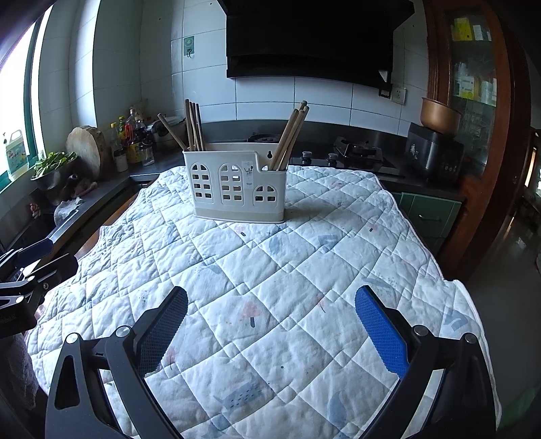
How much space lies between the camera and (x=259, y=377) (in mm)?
177

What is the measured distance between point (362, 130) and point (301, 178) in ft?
2.445

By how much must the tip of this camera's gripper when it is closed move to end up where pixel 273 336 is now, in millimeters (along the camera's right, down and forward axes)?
(3, 86, 89)

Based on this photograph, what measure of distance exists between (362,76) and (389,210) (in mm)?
850

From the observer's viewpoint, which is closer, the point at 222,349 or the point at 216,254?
the point at 222,349

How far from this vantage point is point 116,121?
0.791 metres

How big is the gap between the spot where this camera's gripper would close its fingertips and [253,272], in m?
0.175

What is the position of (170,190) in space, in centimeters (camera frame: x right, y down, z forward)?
(-28.1, -11.2, 53.6)

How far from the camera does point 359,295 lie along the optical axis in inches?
4.09

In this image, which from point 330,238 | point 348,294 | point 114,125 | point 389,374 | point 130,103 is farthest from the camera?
point 130,103

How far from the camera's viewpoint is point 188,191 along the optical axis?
52.2cm

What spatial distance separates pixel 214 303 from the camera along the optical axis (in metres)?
0.253

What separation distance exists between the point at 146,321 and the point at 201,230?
1.053 feet

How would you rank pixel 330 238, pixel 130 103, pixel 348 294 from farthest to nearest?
pixel 130 103
pixel 330 238
pixel 348 294

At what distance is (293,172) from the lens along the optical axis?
0.613 meters

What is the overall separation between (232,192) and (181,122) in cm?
89.0

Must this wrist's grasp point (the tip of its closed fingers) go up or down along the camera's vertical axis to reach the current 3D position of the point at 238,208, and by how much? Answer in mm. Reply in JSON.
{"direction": "up", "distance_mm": 78}

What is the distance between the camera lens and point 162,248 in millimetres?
342

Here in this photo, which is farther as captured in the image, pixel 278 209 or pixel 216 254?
pixel 278 209

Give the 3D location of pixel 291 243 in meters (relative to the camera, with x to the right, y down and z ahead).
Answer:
(0.038, 0.022, 0.355)

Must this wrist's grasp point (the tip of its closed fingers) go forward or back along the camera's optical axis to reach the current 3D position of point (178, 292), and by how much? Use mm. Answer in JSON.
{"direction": "back", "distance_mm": 32}

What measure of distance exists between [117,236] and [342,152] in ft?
2.991

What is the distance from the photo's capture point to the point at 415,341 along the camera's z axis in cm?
5.7

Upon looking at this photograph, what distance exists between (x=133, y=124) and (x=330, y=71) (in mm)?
1015

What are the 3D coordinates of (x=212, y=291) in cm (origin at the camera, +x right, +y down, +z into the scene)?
(-7.8, 8.4, 27.0)

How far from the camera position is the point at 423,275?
279mm

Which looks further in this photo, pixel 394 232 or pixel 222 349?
pixel 394 232
